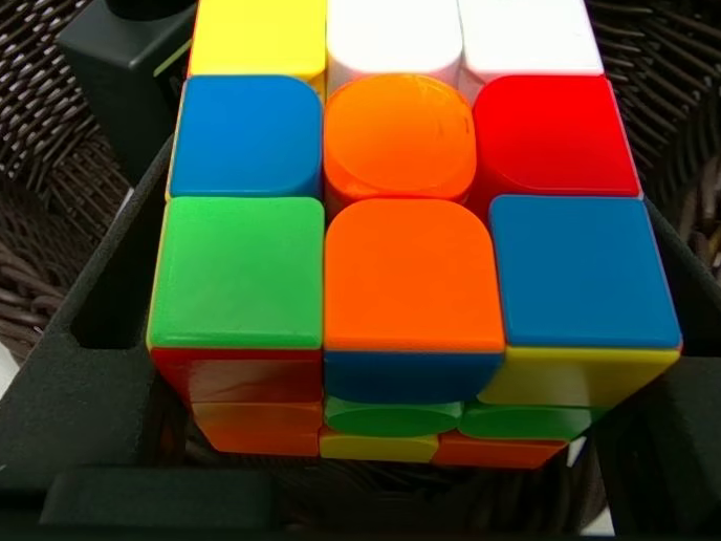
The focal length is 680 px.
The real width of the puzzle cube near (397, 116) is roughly 2 cm.
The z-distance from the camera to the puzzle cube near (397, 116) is 8 cm.
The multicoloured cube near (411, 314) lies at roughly 7 cm from the camera.
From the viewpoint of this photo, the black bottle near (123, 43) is 20 cm away.
